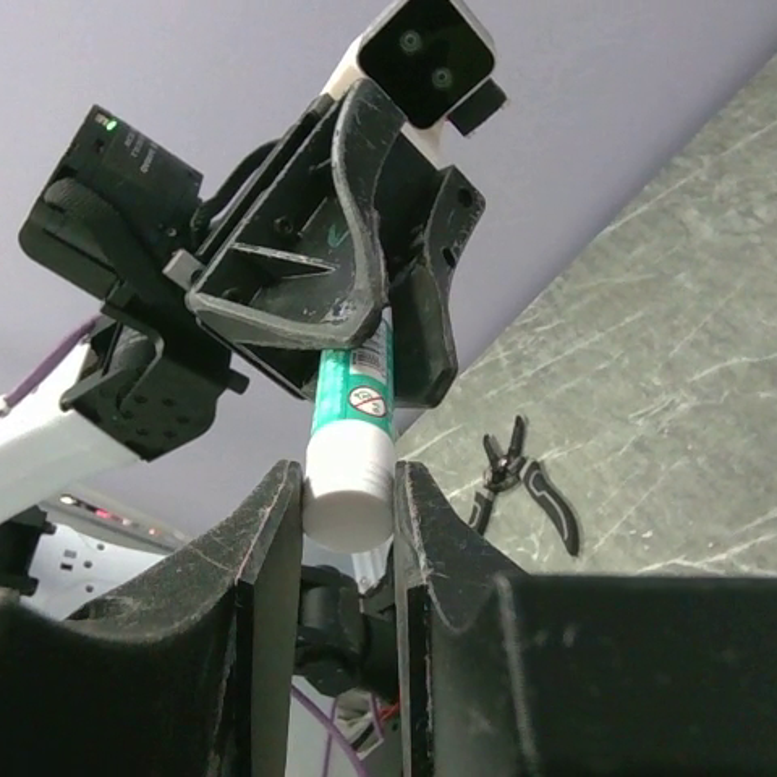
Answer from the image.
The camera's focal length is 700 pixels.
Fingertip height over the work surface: 370 millimetres
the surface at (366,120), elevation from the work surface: 376 millimetres
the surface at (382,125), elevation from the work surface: 370 millimetres
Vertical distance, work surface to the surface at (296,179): 386 millimetres
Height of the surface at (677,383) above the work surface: 0 millimetres
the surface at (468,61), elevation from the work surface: 348 millimetres
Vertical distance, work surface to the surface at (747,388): 0 millimetres
